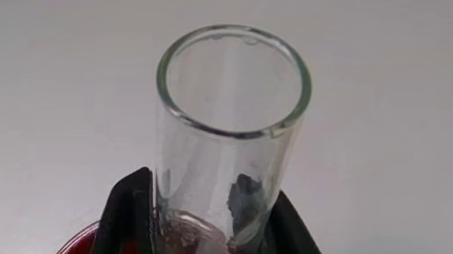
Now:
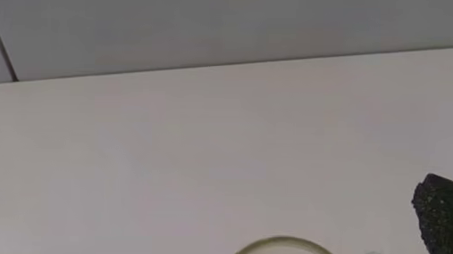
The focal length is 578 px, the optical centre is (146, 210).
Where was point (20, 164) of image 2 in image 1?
out of view
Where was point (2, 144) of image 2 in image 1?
out of view
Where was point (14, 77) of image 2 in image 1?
out of view
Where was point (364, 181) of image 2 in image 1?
out of view
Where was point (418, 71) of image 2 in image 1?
out of view
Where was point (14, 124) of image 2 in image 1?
out of view
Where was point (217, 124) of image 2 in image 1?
out of view
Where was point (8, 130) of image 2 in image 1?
out of view
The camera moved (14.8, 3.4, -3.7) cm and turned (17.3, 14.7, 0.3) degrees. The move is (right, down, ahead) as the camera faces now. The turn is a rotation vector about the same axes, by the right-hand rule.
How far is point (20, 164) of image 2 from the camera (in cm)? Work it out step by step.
Match in image 1: out of view, so can't triangulate
Depth by eye: about 32.4 cm
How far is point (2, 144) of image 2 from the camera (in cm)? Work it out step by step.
Match in image 1: out of view, so can't triangulate
Depth by eye: about 33.1 cm
